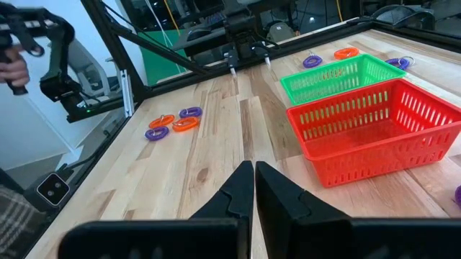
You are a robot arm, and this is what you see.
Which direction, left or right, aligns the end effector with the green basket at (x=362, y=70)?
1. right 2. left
1.
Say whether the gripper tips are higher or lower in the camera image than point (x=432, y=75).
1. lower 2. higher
1.
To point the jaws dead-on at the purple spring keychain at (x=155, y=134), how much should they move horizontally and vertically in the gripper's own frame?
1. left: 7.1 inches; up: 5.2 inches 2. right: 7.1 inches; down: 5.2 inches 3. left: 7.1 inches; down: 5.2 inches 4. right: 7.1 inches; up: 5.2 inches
3.
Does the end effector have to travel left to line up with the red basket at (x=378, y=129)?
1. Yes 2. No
2.
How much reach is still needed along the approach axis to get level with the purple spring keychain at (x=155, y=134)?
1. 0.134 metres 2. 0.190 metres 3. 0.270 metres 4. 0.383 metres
4.
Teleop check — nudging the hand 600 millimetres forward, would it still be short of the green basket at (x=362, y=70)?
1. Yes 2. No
2.
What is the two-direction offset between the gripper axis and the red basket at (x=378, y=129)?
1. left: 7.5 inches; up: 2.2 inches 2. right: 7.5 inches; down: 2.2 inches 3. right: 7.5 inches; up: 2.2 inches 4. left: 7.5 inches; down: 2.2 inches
2.
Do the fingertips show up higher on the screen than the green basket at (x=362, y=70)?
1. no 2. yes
1.
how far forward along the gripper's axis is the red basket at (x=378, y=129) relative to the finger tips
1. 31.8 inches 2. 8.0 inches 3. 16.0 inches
2.
